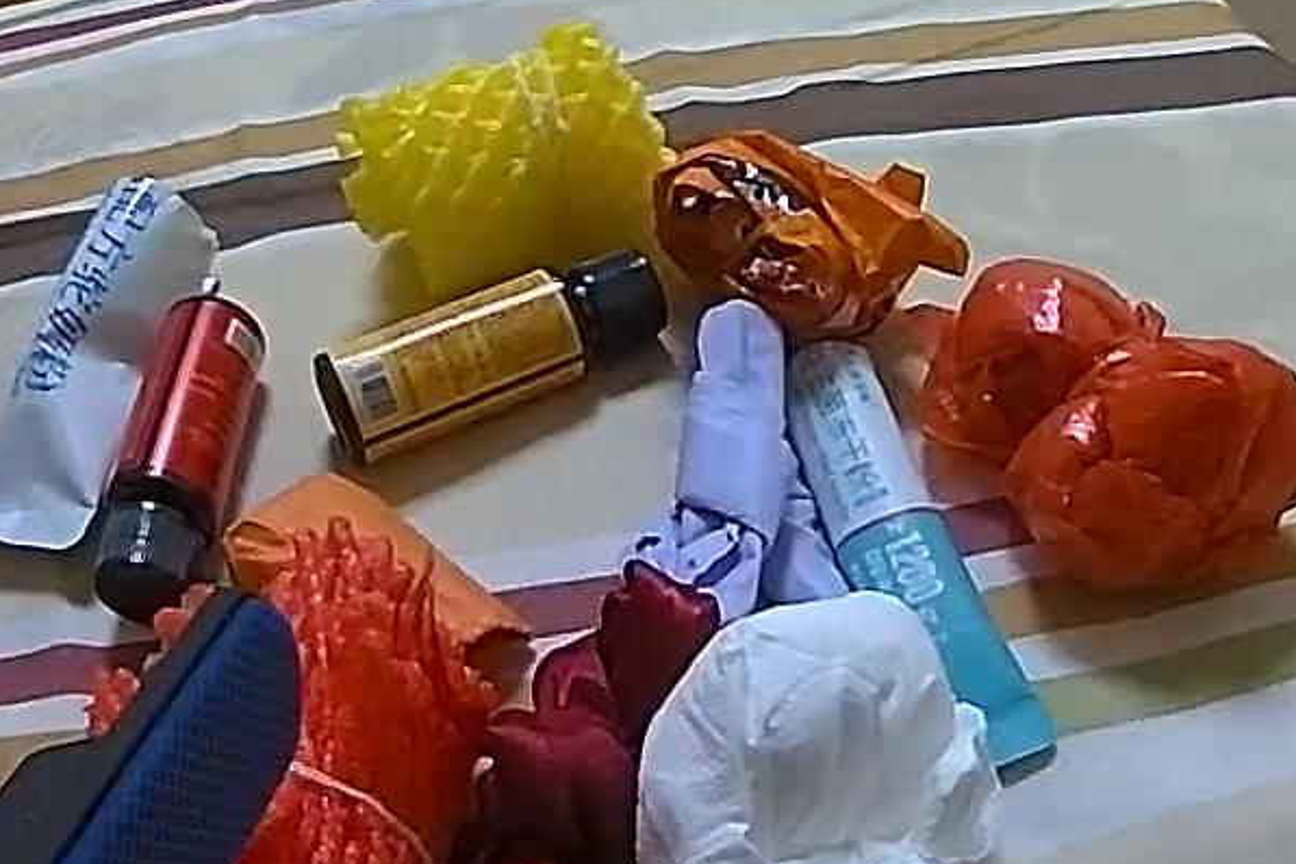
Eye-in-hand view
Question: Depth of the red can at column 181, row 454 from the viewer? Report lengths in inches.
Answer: 8.8 inches

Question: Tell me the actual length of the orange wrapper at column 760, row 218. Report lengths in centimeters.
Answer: 5.2 centimeters

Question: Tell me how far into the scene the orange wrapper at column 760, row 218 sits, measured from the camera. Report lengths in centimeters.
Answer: 25.5 centimeters

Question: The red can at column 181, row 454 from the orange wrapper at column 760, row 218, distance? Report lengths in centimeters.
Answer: 12.0 centimeters

